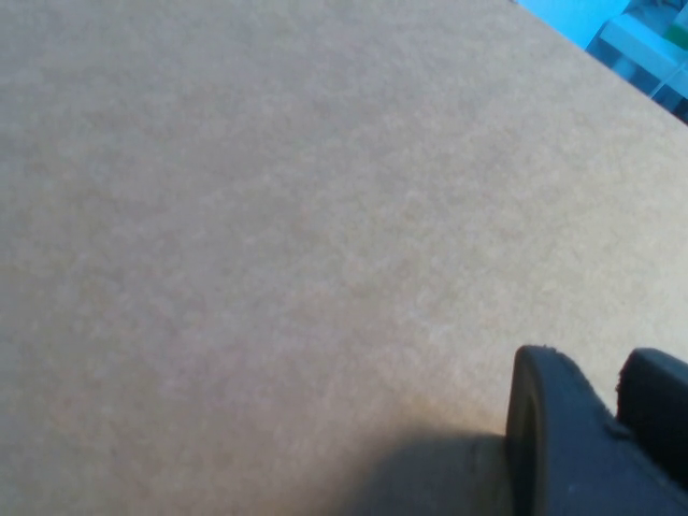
Work out how far point <655, 46> is from the camera's viewpoint. Tell me briefly.
Answer: The camera sees point <655, 46> at a depth of 1.038 m.
How far is point <625, 381> away from point <684, 246>? Tell me briefly.
Answer: The distance separating point <625, 381> and point <684, 246> is roughly 0.063 m.
Please report the distance between the lens and point <583, 399>. Tell me briefly.
Answer: The distance between the lens and point <583, 399> is 0.090 m.
Can you see whether point <626, 376> or point <651, 41> is farther from the camera? Use a full sentence.
Answer: From the camera's viewpoint, the farther of point <626, 376> and point <651, 41> is point <651, 41>.
Is point <684, 246> further back in the scene than point <625, 381>? Return a boolean.
Answer: True
